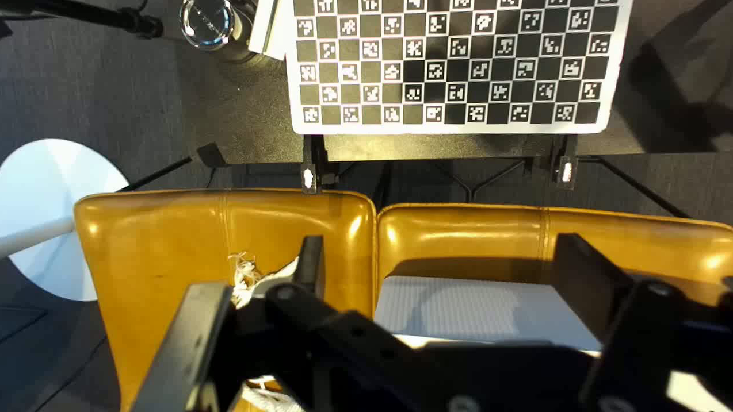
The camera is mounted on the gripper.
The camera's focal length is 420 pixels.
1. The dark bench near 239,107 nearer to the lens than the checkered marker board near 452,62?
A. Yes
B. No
B.
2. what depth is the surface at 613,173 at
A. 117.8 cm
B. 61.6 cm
A.
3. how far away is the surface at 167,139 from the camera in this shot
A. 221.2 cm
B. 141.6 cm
B.
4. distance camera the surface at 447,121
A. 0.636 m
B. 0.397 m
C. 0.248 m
B.
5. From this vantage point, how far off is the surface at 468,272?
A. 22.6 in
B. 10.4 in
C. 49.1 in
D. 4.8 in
A.
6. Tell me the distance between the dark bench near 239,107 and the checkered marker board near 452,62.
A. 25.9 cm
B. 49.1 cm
A.
